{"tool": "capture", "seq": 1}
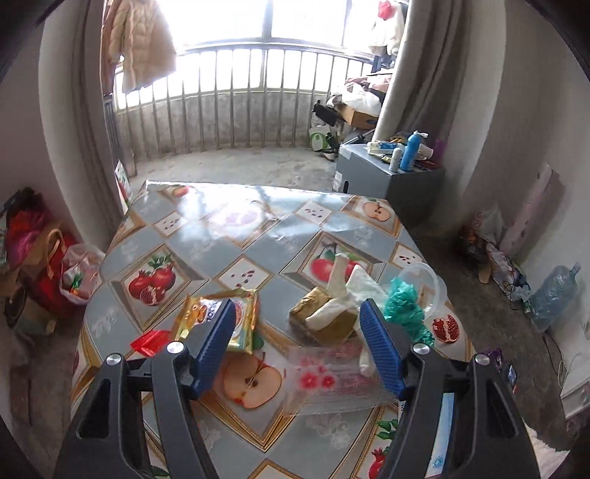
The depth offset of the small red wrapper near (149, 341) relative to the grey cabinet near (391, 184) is -0.655 m.
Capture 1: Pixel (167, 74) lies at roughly 1.115 m from the camera.
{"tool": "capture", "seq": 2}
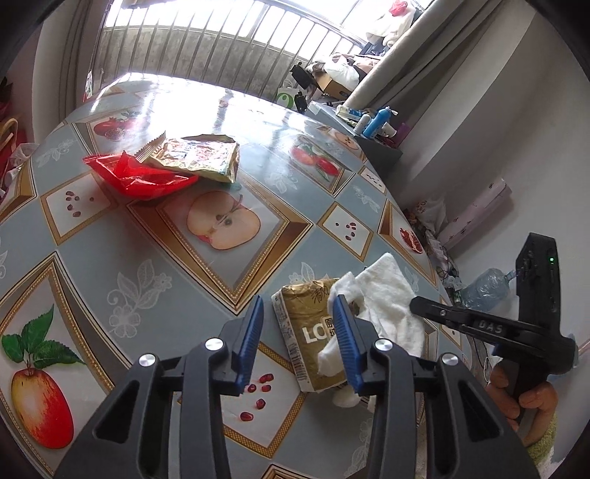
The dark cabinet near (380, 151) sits 1.090 m from the camera.
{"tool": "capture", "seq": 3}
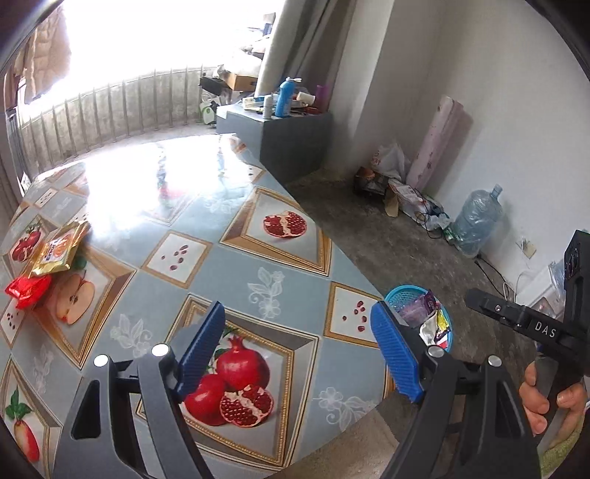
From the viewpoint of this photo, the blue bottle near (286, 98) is 0.847 m away.
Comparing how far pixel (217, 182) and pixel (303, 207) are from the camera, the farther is pixel (303, 207).
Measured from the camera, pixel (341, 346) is 0.202 m away.
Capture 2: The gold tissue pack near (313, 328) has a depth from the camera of 0.138 m.
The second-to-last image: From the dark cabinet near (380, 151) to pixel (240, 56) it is 1.585 m.
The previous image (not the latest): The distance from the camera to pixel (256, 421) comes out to 0.110 m.
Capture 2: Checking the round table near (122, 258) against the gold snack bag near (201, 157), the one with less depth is the round table.
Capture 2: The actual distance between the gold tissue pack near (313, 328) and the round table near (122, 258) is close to 0.144 m.
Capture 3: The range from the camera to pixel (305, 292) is 0.240 m.
